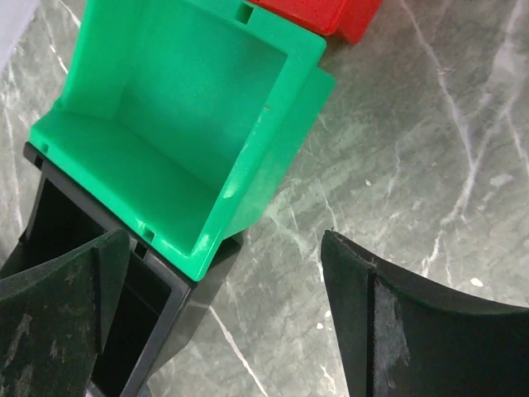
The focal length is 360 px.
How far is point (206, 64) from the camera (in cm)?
23.8
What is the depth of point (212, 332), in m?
0.27
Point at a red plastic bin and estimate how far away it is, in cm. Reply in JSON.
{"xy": [330, 16], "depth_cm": 12.8}
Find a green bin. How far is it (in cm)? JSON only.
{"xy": [173, 127], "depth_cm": 25.7}
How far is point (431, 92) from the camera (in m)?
0.18
